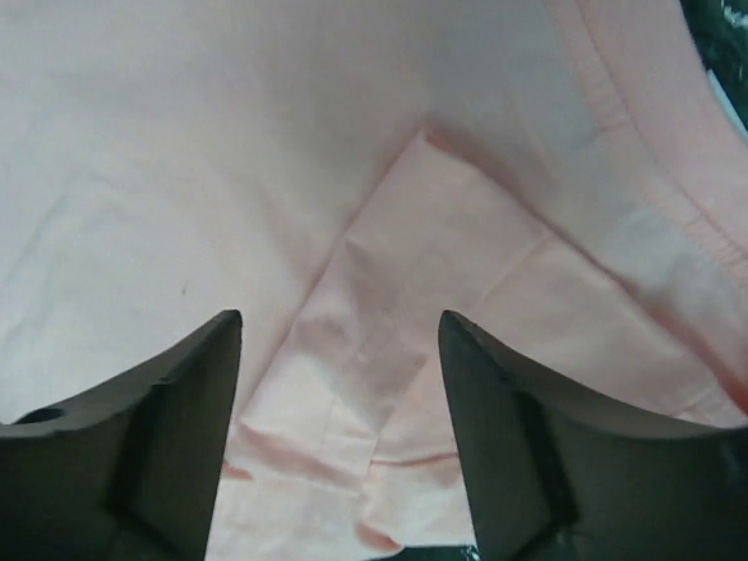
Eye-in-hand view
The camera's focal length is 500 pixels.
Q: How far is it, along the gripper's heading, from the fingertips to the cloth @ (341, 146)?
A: 6.7 cm
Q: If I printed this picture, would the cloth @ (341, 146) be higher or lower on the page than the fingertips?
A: higher
